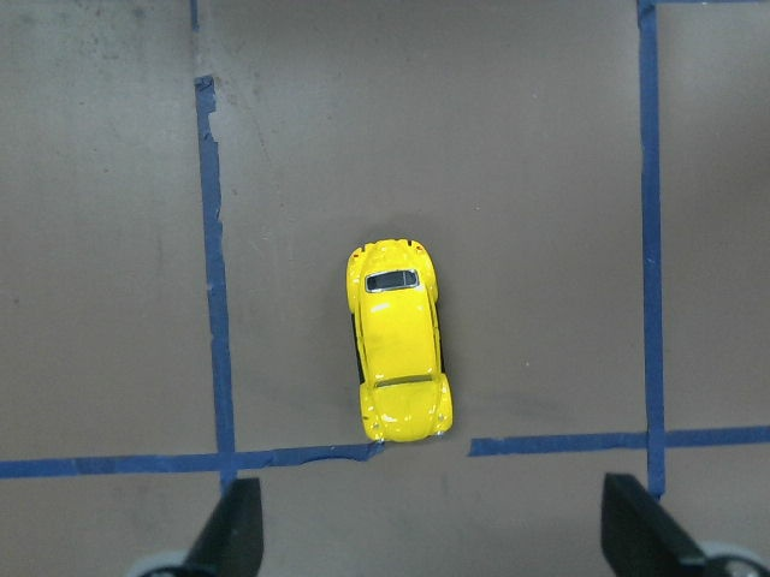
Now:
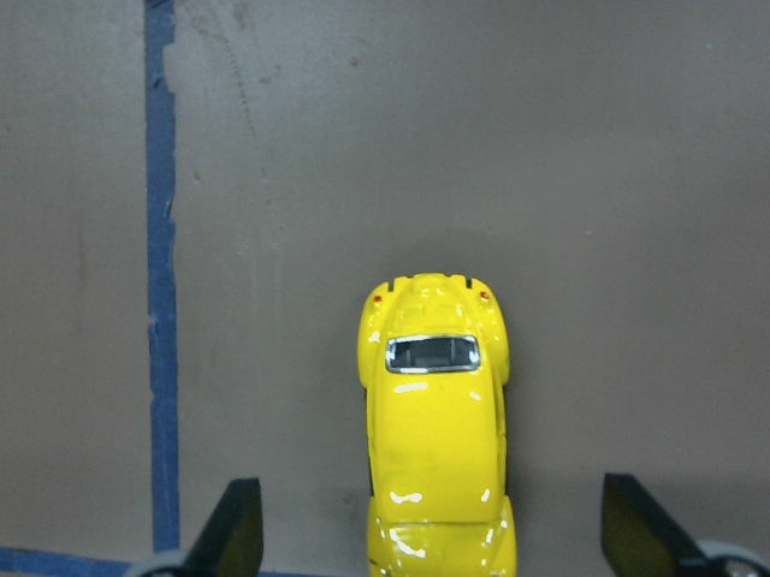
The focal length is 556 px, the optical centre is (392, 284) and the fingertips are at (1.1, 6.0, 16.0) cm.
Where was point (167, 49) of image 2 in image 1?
[211, 115]
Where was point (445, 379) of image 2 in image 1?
[400, 293]
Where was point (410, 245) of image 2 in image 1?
[373, 225]
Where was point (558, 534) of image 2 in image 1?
[479, 397]
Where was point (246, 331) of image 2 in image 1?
[272, 288]
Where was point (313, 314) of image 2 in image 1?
[315, 272]
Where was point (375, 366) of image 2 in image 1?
[358, 294]
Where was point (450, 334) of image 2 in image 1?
[401, 269]
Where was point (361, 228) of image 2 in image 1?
[341, 217]
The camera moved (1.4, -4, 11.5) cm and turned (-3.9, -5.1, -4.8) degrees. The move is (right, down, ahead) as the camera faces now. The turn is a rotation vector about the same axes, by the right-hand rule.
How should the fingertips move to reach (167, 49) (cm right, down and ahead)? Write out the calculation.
Match in image 1: (211, 115)
Lens distortion: small
Without the rotation = (211, 115) rotated by (3.9, 5.1, 4.8) degrees = (277, 65)
Parallax in x = 277 - 167 = 110 px
Pixels from centre = 277 - 392 = -115 px
Depth = (focal length * move right - pixels from centre * move ahead) / parallax = (556 * 1.4 - (-115) * 11.5) / 110 = (778.4 - (-1322.5)) / 110 = 2100.9 / 110 = 19.1 cm
Right of the camera = (x - centre x) * depth / focal length = (167 - 392) * 19.1 / 556 = -7.7 cm
Down from the camera = (y - centre y) * depth / focal length = (49 - 284) * 19.1 / 556 = -8.1 cm
Offset = (right, down, depth) - fingertips = (-7.7, -8.1, 19.1) - (1.1, 6.0, 16.0) = (-8.8, -14.1, 3.1) cm
Between the fingers? no
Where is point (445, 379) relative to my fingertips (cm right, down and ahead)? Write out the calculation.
Match in image 1: (400, 293)
Lens distortion: small
Without the rotation = (400, 293) rotated by (3.9, 5.1, 4.8) degrees = (450, 258)
Parallax in y = 258 - 379 = -121 px
Pixels from centre = 258 - 284 = -26 px
Depth = (focal length * move down - pixels from centre * move ahead) / parallax = (556 * (-4) - (-26) * 11.5) / (-121) = (-2224 - (-299)) / (-121) = -1925 / (-121) = 15.9 cm
Right of the camera = (x - centre x) * depth / focal length = (445 - 392) * 15.9 / 556 = 1.5 cm
Down from the camera = (y - centre y) * depth / focal length = (379 - 284) * 15.9 / 556 = 2.7 cm
Offset = (right, down, depth) - fingertips = (1.5, 2.7, 15.9) - (1.1, 6.0, 16.0) = (0.4, -3.3, -0.1) cm
Between the fingers? no
